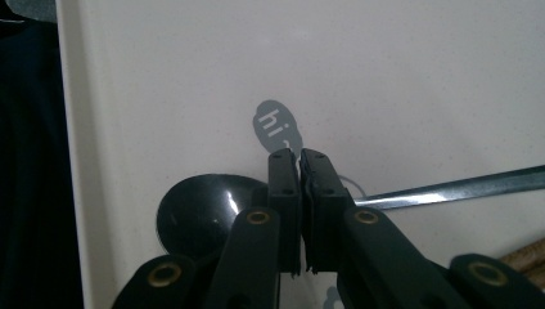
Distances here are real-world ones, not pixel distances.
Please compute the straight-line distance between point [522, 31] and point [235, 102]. Roughly 142 millimeters in a straight line.
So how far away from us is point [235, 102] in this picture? It's 133 millimeters away.
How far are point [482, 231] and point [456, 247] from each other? Estimated: 12 millimeters.
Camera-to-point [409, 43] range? 137 millimeters, roughly.
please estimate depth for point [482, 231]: It's about 103 millimeters away.
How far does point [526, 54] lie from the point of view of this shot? 129 millimeters from the camera.
